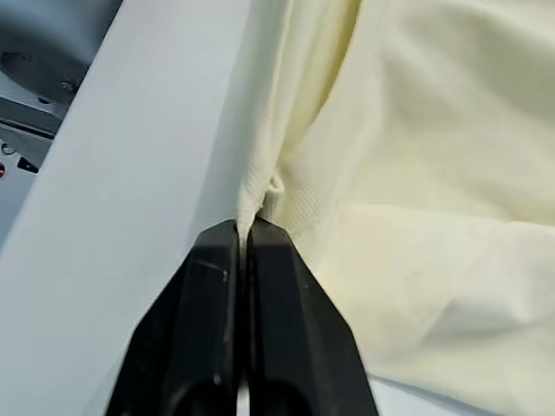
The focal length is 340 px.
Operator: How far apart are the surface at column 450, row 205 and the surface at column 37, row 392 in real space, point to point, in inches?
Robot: Looks like 6.0 in.
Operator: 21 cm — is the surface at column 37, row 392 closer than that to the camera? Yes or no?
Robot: yes
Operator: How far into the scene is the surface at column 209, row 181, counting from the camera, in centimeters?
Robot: 12.8 cm from the camera.
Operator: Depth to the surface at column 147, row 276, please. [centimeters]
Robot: The depth is 11.6 cm.
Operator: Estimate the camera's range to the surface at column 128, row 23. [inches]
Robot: Depth: 5.4 in.
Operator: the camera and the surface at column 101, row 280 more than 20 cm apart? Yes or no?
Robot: no
